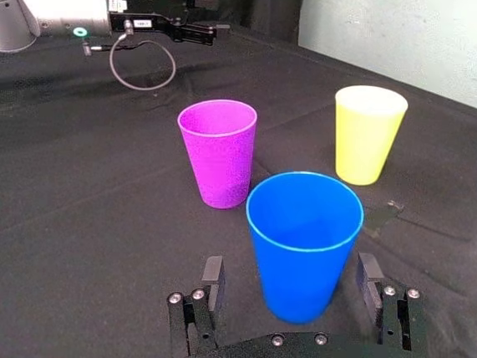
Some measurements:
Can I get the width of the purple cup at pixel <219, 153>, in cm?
My estimate is 5.5cm.
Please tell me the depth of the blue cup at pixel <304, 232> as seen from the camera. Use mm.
It's 230mm away.
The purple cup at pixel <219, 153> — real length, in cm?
Maybe 9.6cm.
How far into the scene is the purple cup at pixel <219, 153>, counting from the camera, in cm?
25.2cm from the camera.
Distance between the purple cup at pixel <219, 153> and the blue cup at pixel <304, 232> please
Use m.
Best guess: 0.087m.
